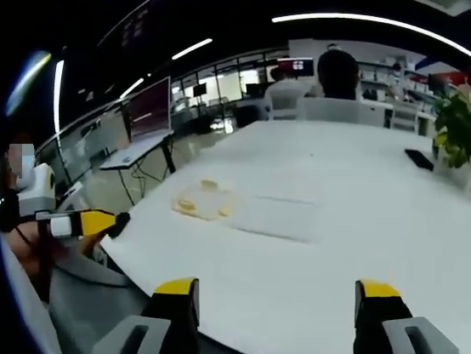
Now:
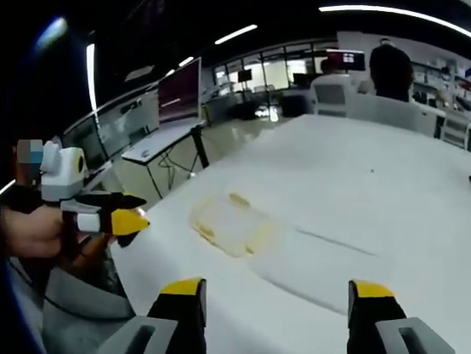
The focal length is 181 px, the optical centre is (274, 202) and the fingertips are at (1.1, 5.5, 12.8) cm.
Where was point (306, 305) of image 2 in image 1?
[271, 239]
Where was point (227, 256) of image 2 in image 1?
[204, 221]
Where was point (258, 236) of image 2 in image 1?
[228, 205]
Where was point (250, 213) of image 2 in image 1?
[219, 192]
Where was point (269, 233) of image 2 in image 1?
[235, 201]
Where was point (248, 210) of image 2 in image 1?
[217, 191]
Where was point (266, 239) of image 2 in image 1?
[234, 205]
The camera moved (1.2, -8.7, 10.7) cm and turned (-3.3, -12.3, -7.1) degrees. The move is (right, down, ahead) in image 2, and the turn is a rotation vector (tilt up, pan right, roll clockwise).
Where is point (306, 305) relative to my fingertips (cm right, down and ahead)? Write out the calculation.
Same point in image 1: (271, 239)
Lens distortion: too large to triangulate
Depth ≈ 20.9 cm
Right of the camera ≈ 4.3 cm
Down from the camera ≈ 13.6 cm
From the fingertips = (right, down, depth) - fingertips = (4.3, 13.6, 20.9) - (1.1, 5.5, 12.8) = (3.2, 8.1, 8.1) cm
Between the fingers? no
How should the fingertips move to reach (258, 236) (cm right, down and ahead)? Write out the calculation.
Same point in image 1: (228, 205)
Lens distortion: small
Without the rotation = (228, 205) rotated by (3.3, 12.3, 7.1) degrees = (268, 191)
Parallax in y = 191 - 236 = -45 px
Pixels from centre = 191 - 202 = -11 px
Depth = (focal length · move down - pixels from centre · move ahead) / parallax = (181 · (-8.7) - (-11) · 10.7) / (-45) = (-1574.7 - (-117.7)) / (-45) = -1457 / (-45) = 32.4 cm
Right of the camera ≈ -2.9 cm
Down from the camera ≈ 6.2 cm
From the fingertips = (right, down, depth) - fingertips = (-2.9, 6.2, 32.4) - (1.1, 5.5, 12.8) = (-4.0, 0.7, 19.6) cm
Between the fingers? no
